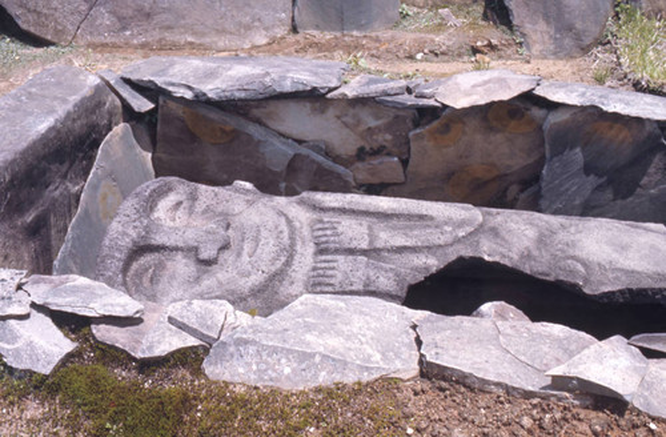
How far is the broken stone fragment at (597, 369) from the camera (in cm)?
167.8
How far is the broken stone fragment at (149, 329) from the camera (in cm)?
188.2
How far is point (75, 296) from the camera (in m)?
1.965
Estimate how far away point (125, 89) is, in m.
3.289
